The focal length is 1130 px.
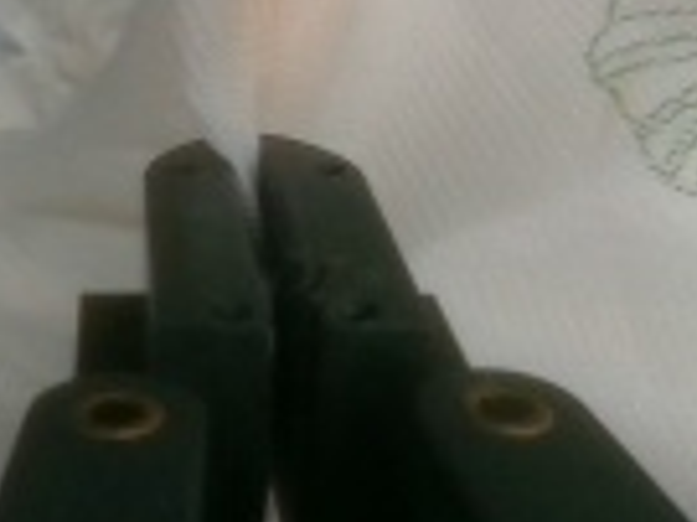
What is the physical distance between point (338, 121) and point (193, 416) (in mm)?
102

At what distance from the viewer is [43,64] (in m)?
0.203

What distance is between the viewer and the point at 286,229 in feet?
0.295

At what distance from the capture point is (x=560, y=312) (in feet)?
0.607

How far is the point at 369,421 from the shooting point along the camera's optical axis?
80 mm

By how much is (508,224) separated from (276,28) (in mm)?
59

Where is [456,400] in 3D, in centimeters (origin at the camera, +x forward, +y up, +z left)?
(7.4, -0.9, -0.6)

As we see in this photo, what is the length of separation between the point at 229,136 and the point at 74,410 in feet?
0.161

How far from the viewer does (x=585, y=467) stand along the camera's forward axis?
0.069 m

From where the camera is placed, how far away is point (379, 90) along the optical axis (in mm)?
174

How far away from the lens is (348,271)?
0.084 meters

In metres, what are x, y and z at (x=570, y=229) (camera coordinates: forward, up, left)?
(0.191, 0.005, -0.035)

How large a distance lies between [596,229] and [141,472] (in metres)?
0.138

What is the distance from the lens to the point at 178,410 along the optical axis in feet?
0.238

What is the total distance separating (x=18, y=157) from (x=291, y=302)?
120mm

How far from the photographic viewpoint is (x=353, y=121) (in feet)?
0.563

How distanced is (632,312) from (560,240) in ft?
0.051

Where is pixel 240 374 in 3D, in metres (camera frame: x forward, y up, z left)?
(0.080, -0.008, 0.008)
